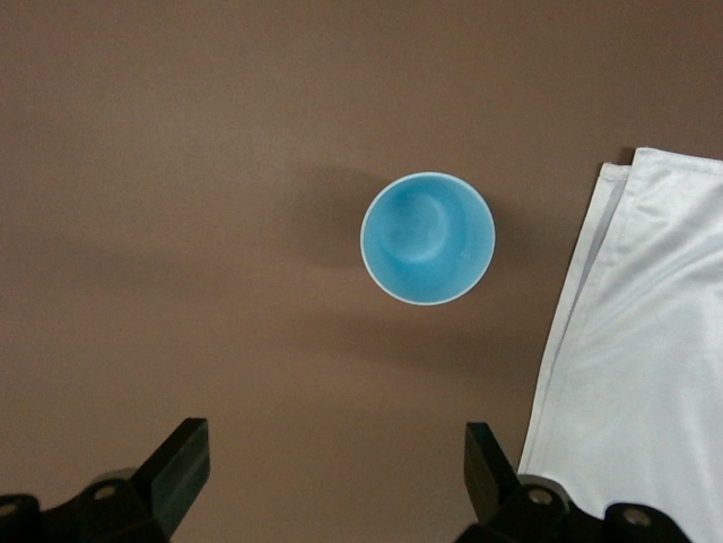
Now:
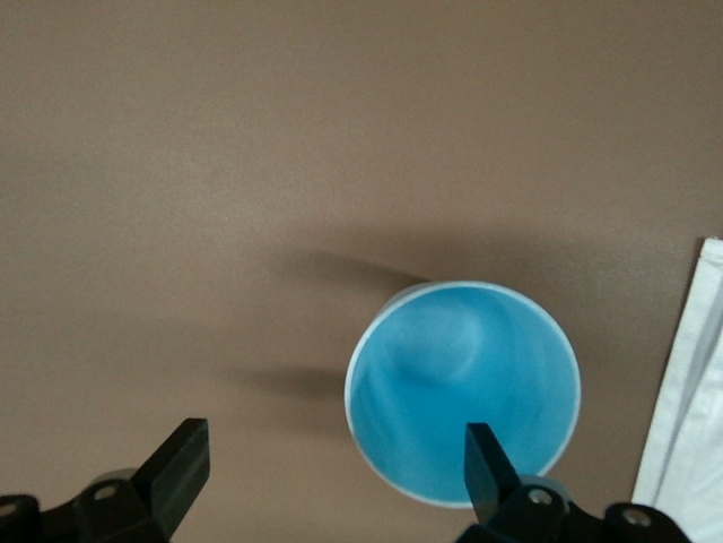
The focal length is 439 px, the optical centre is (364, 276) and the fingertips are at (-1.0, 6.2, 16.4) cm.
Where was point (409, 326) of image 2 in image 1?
[399, 217]
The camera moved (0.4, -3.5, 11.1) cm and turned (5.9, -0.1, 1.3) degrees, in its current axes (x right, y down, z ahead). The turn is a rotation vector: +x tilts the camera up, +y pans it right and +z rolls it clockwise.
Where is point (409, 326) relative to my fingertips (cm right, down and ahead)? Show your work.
Match in image 1: (399, 217)
Lens distortion: small
Without the rotation = (399, 217) rotated by (-5.9, 0.1, -1.3) degrees = (399, 262)
Parallax in y = 262 - 326 = -64 px
Pixels from centre = 262 - 276 = -14 px
Depth = (focal length · move down - pixels from centre · move ahead) / parallax = (439 · (-3.5) - (-14) · 11.1) / (-64) = (-1536.5 - (-155.4)) / (-64) = -1381.1 / (-64) = 21.6 cm
Right of the camera = (x - centre x) · depth / focal length = (409 - 364) · 21.6 / 439 = 2.2 cm
Down from the camera = (y - centre y) · depth / focal length = (326 - 276) · 21.6 / 439 = 2.5 cm
Offset = (right, down, depth) - fingertips = (2.2, 2.5, 21.6) - (-1.0, 6.2, 16.4) = (3.2, -3.7, 5.2) cm
Between the fingers? no
